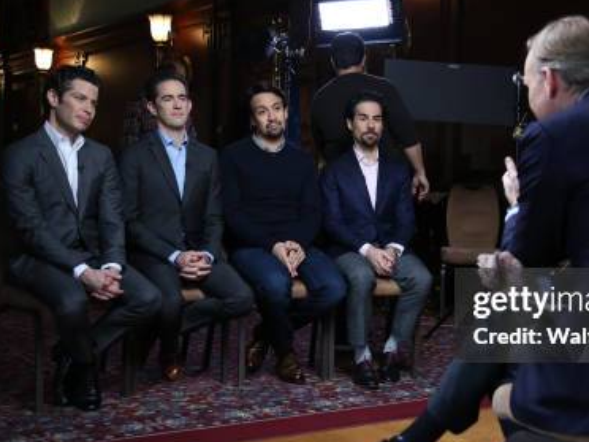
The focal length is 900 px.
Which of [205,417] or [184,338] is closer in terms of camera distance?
[205,417]

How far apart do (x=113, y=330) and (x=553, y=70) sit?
227 centimetres

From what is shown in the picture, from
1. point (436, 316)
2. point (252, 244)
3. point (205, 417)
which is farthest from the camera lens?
point (436, 316)

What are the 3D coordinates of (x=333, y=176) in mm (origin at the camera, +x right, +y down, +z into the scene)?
(181, -206, 4184)

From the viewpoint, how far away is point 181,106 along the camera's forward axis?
3.92 meters

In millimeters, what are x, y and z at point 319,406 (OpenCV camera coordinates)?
(96, 719, 3507)

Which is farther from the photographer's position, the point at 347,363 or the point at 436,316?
the point at 436,316

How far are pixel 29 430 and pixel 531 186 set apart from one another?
2.19 meters

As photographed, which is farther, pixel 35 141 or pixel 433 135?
pixel 433 135

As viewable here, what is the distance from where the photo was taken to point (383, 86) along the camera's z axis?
4.60m

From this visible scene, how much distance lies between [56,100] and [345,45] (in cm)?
173

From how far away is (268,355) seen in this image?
4.54m

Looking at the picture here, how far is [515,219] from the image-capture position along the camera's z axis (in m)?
1.72

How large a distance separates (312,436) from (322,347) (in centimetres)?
94

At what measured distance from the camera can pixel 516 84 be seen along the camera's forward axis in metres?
5.32

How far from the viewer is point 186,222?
155 inches

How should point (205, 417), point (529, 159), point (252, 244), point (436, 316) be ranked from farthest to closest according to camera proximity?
point (436, 316) → point (252, 244) → point (205, 417) → point (529, 159)

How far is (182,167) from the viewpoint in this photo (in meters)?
3.94

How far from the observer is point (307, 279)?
3885mm

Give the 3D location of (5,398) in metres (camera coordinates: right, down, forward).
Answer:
(-1.13, 0.70, 3.66)

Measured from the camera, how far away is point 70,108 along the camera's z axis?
356cm

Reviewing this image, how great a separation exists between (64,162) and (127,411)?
0.99 meters

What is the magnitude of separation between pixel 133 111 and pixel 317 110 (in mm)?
2194
